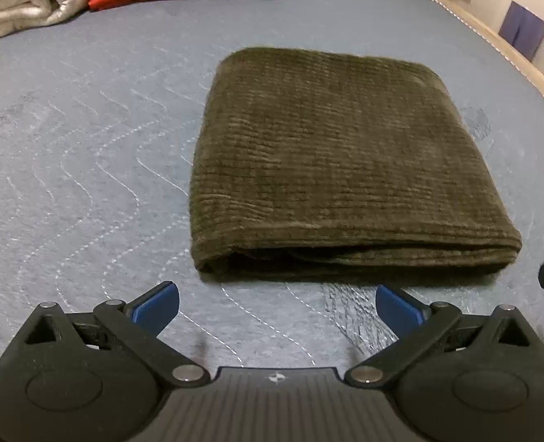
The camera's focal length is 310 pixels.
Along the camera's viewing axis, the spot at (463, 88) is 540 millimeters out.
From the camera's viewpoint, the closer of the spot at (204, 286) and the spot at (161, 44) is the spot at (204, 286).
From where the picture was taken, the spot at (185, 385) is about 60 millimeters away.
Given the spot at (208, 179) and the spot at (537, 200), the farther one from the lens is the spot at (537, 200).
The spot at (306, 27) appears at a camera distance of 603 millimeters.
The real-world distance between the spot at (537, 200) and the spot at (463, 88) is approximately 314 millimeters.
